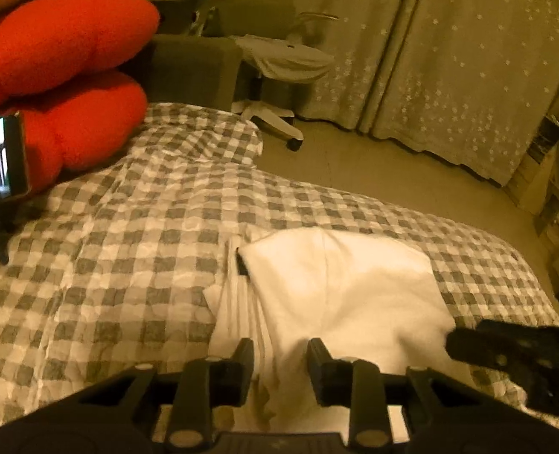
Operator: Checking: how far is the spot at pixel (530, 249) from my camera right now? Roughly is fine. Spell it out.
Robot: One hundred thirty-nine centimetres.
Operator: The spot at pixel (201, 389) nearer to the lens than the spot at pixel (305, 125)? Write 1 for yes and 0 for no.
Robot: 1
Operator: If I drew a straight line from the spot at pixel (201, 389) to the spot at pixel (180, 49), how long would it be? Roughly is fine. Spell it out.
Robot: Fifty-five centimetres.
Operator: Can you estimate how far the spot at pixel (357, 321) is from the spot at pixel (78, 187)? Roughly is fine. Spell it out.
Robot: Thirty-one centimetres.
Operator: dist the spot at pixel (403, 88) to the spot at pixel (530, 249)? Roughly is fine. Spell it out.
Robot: One hundred fifteen centimetres.
